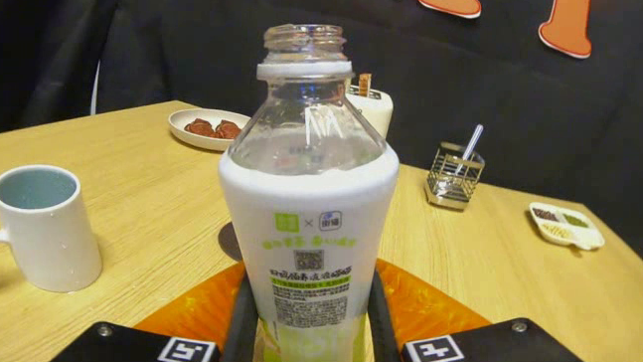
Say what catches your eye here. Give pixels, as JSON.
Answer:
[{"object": "small divided dish", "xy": [565, 226]}, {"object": "white ceramic cup", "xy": [39, 229]}, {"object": "clear plastic bottle", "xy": [309, 209]}, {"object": "wire holder", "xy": [453, 176]}, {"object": "wooden table", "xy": [146, 194]}]

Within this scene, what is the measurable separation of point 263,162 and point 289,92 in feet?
0.079

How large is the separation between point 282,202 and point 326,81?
0.132 feet

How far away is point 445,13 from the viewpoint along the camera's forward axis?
1.786 ft

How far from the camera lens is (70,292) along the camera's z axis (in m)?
0.192

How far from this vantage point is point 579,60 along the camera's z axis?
19.47 inches

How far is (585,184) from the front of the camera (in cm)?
58.5

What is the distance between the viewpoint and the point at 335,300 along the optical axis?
0.107m

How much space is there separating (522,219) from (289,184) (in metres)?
0.545

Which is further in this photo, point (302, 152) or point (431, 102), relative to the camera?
point (431, 102)

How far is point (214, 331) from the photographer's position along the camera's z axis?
0.304ft

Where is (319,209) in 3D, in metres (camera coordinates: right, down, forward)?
(0.000, 0.008, 0.084)

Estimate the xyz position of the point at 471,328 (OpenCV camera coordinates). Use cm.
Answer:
(4.8, 5.8, 8.9)

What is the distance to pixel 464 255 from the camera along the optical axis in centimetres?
37.4

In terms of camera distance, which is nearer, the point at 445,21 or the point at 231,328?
the point at 231,328

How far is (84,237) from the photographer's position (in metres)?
0.199

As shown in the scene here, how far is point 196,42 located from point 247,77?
19.6cm

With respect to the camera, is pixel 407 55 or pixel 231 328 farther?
pixel 407 55
